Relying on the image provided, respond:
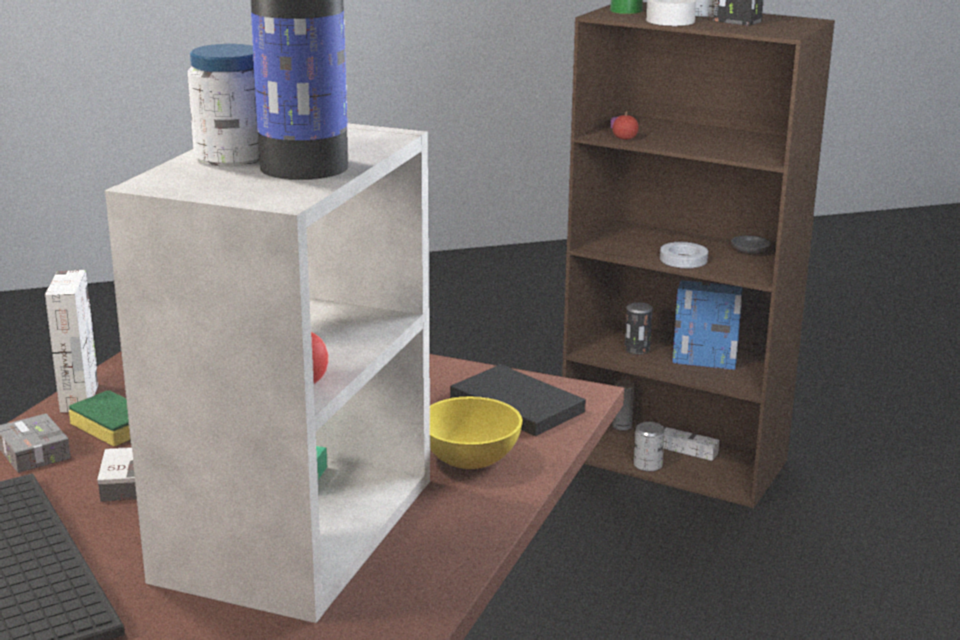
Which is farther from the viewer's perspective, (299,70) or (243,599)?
(243,599)

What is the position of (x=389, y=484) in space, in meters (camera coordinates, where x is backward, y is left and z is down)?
(-1.606, 0.108, 0.196)

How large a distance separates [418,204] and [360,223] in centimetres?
7.8

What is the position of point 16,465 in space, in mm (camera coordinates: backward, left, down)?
(-1654, 568, 178)

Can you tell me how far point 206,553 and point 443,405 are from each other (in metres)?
0.429

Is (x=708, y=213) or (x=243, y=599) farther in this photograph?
(x=708, y=213)

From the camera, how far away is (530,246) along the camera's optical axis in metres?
5.109

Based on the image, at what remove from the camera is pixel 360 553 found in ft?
4.815

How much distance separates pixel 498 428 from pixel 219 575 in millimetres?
457

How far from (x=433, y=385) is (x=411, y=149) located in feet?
1.739

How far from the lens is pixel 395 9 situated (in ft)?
15.321

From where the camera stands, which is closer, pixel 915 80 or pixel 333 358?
pixel 333 358

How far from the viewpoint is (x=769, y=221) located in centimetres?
337.2

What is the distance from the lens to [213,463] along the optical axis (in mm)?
1348

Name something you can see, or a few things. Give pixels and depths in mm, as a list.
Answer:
- box (71, 337): 1771 mm

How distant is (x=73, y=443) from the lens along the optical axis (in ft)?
5.675

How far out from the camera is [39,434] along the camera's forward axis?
168.9 cm

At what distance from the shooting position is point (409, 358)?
1.573 m
